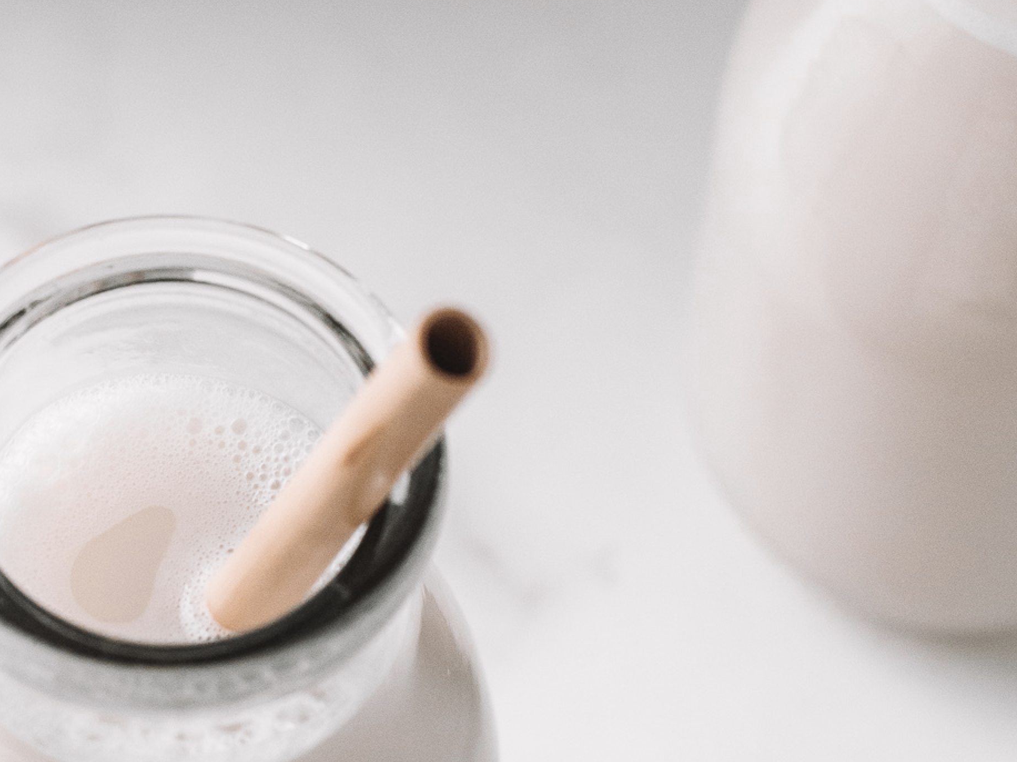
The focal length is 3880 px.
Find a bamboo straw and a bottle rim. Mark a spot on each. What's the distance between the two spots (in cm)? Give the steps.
Bamboo straw: pixel (350, 470), depth ≈ 36.1 cm
Bottle rim: pixel (66, 638), depth ≈ 37.5 cm
Gap in the image plane ≈ 3.1 cm
Depth gap = 37.5 − 36.1 = 1.4 cm
Total distance = √(gap in the image plane² + depth gap²) = √(3.1² + 1.4²) = 3.4 cm
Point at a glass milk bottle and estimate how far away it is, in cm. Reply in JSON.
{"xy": [976, 132], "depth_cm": 43.8}
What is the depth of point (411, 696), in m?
0.415
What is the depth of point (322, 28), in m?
0.564
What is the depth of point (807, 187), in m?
0.460
